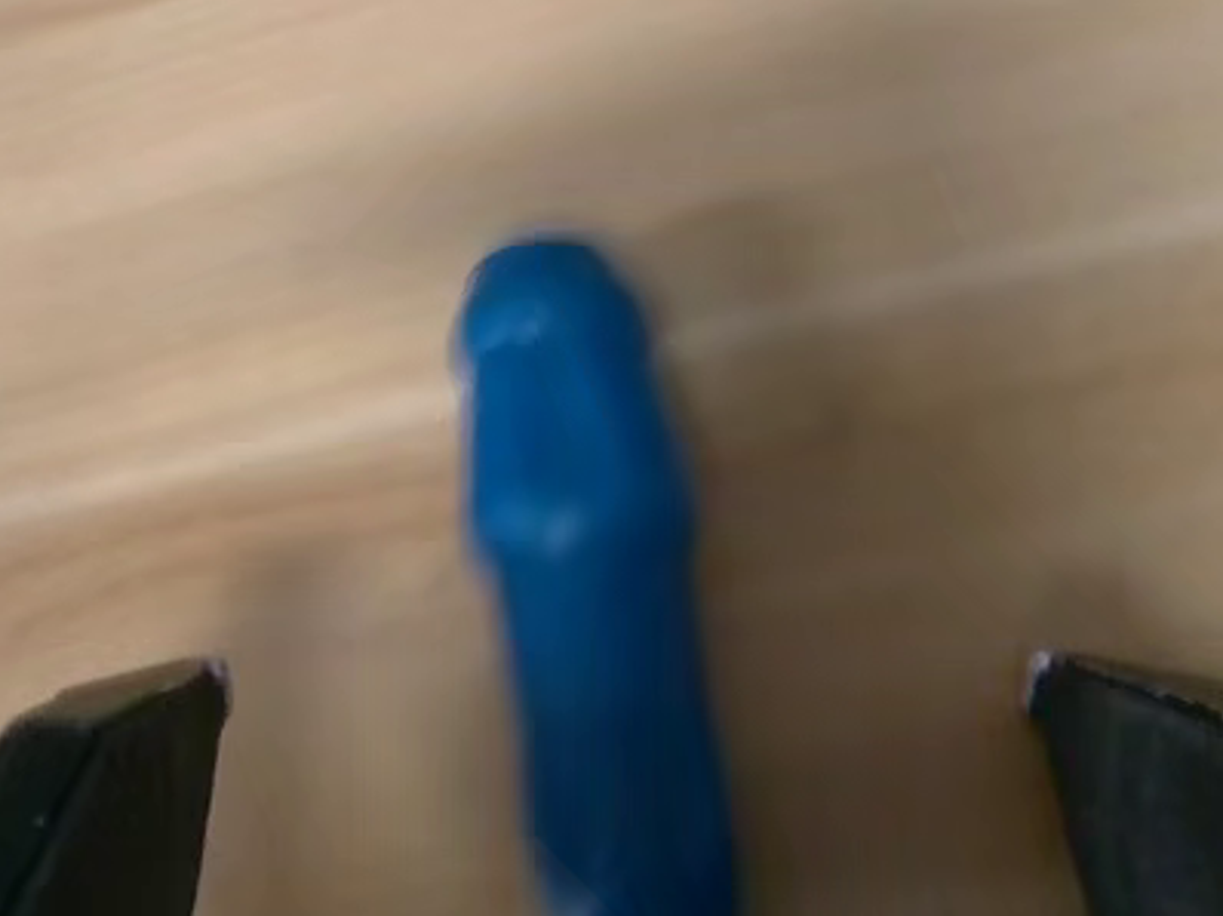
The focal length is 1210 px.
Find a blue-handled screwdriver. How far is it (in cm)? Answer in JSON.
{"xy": [597, 840], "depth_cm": 9.8}
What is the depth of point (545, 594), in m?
0.103
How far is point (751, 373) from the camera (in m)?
0.120
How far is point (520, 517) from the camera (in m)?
0.105
